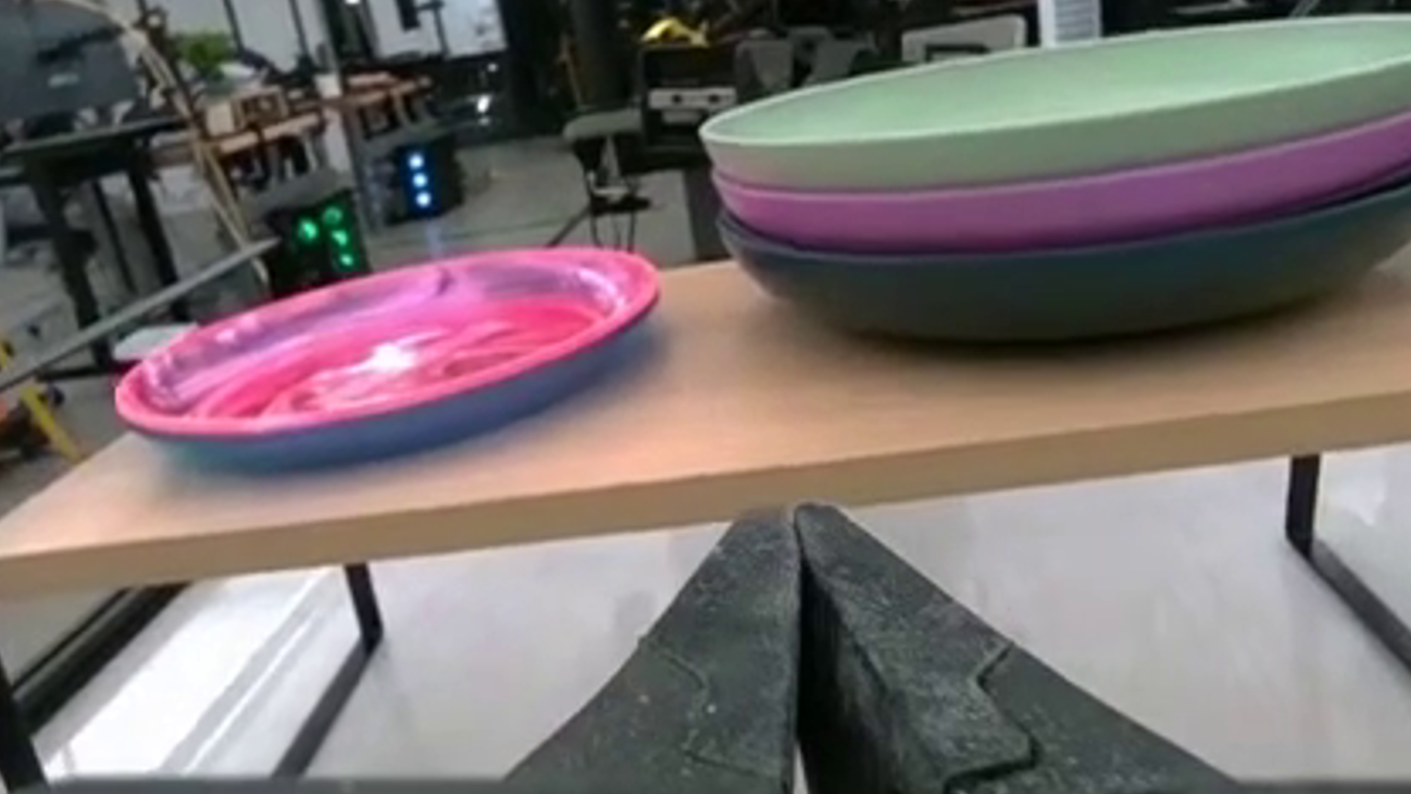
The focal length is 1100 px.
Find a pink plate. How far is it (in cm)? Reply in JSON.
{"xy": [388, 361], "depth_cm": 35.4}
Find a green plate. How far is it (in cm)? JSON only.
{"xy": [1019, 137], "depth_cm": 23.0}
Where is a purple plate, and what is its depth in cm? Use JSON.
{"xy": [1263, 184], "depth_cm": 23.1}
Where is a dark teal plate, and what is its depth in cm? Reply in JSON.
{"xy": [1222, 273], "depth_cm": 23.9}
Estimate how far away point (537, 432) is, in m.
0.279
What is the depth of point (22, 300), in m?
4.502
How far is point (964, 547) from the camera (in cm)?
48.7
